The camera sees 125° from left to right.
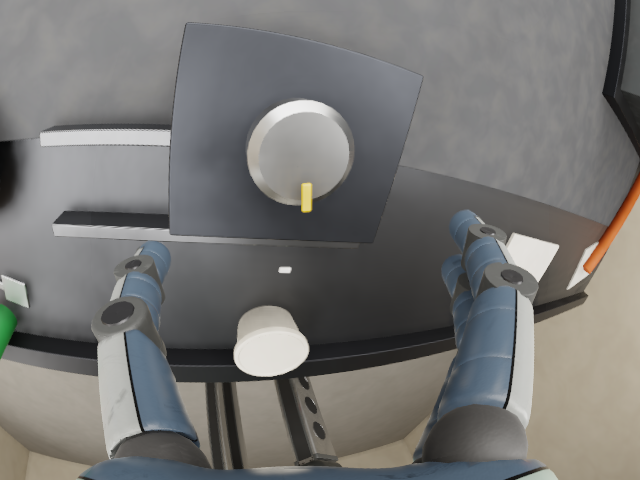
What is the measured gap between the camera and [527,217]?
0.486 m

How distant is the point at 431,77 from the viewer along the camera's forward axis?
0.288 metres

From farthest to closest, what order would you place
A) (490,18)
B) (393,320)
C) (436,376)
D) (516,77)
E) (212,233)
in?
(436,376) > (393,320) > (516,77) > (490,18) > (212,233)

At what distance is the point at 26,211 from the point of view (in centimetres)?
22.6

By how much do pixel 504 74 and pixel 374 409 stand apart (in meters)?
3.281

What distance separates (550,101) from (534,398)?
3.190 metres

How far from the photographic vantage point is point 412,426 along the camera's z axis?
12.325ft

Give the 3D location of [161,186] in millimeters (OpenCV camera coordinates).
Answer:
(-169, -57, 277)

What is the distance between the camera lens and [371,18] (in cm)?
23.7

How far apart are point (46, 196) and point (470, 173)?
556 mm

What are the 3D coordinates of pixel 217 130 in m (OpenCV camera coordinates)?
(-0.062, -0.066, 0.160)

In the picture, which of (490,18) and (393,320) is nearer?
(490,18)

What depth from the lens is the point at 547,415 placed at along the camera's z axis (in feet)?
6.361

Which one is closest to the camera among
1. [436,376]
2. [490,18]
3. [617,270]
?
[490,18]

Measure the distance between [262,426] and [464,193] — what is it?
2796mm

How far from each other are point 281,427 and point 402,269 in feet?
9.041

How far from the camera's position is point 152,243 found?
0.120 meters

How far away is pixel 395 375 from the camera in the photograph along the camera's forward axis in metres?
2.460

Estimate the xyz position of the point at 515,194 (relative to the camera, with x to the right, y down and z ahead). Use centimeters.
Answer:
(34.5, -8.0, 43.1)

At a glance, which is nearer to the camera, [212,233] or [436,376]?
[212,233]

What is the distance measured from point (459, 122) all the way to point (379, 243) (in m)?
0.200

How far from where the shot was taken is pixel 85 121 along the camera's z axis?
208 mm

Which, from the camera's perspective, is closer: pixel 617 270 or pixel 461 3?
pixel 461 3
